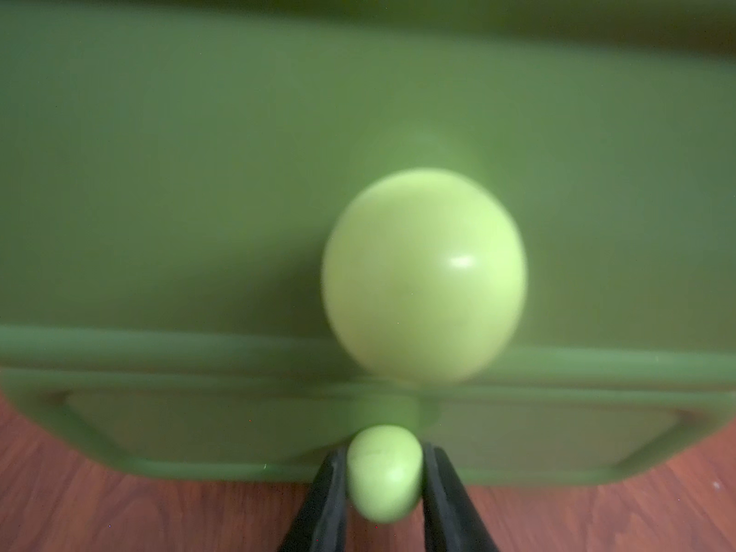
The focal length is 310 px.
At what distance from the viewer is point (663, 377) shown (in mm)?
67

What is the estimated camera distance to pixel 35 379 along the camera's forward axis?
72mm

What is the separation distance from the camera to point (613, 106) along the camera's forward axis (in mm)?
41

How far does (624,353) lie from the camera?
6.7 centimetres

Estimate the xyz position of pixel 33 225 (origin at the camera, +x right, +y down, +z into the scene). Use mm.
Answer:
(-55, -8, 55)

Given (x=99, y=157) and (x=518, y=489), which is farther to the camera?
(x=518, y=489)

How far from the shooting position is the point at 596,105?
0.041 m

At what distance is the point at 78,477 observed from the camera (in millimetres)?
123

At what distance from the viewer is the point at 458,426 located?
3.38 inches

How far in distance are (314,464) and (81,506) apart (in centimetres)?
8.7

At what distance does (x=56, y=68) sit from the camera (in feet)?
0.143

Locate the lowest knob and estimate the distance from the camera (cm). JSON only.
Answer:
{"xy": [384, 483], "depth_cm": 7.6}

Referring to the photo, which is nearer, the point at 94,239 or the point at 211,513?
the point at 94,239

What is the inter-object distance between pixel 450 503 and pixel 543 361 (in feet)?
0.118

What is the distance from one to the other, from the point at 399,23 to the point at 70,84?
0.044 meters

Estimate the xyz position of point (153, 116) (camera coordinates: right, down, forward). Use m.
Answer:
(-0.030, -0.021, 0.046)

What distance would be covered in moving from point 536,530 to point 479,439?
55mm

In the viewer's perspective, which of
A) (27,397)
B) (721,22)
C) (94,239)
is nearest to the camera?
(721,22)
